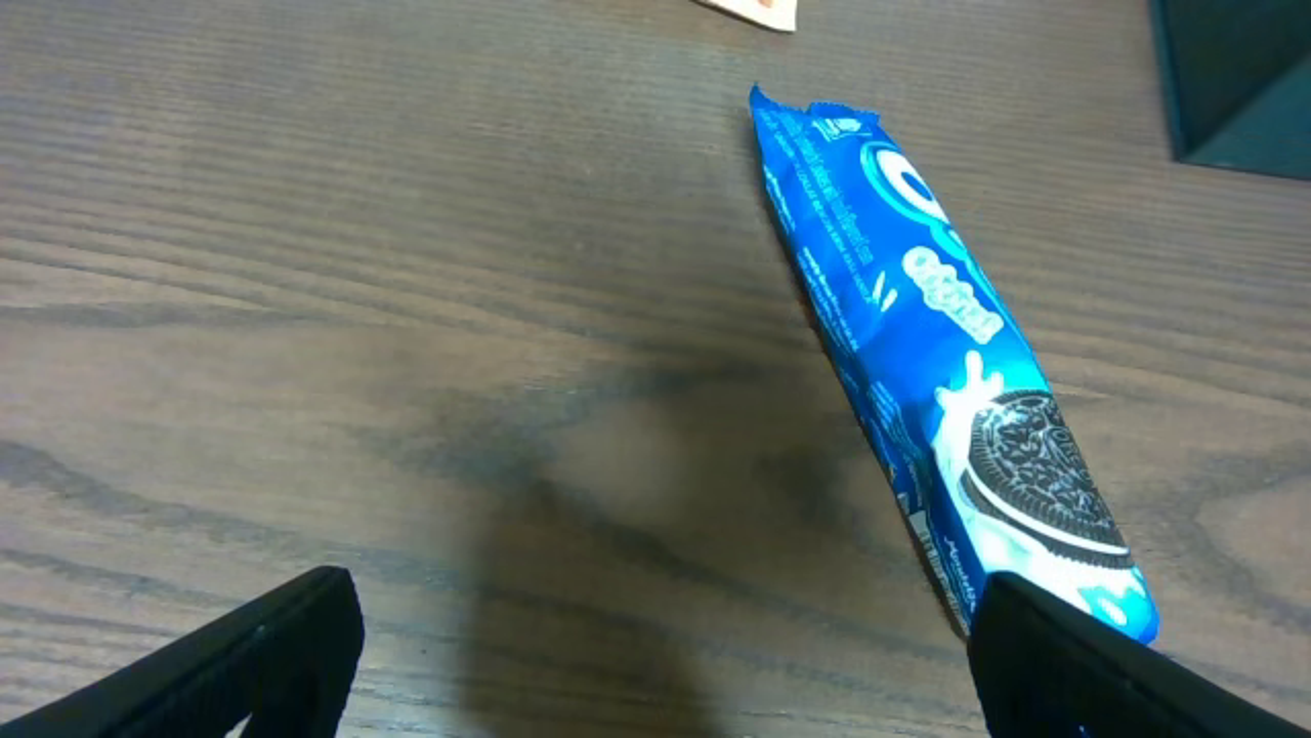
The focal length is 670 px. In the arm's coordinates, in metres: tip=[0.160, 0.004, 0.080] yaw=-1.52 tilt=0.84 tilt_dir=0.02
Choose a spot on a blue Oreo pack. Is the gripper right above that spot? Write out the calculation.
Blue Oreo pack: pixel (949, 392)
Spot straight below the gripper: (640, 621)
Error right in the image ≈ 0.076 m
Error up in the image ≈ 0.053 m
Image right, in the arm's axes = (cos(yaw), sin(yaw)) = (cos(-1.52), sin(-1.52)) = (0.051, -0.999)
Image up, in the arm's axes = (-sin(yaw), cos(yaw)) = (0.999, 0.051)
Move = error right × image right + error up × image up = 0.076 × (0.051, -0.999) + 0.053 × (0.999, 0.051) = (0.057, -0.073) m
Goal = tip + move = (0.160, 0.004) + (0.057, -0.073) = (0.217, -0.069) m
Length of the move = √(0.057² + (-0.073)²) = 0.093 m
Lined up (within 0.02 m)? 0.093 ≥ 0.02, so no
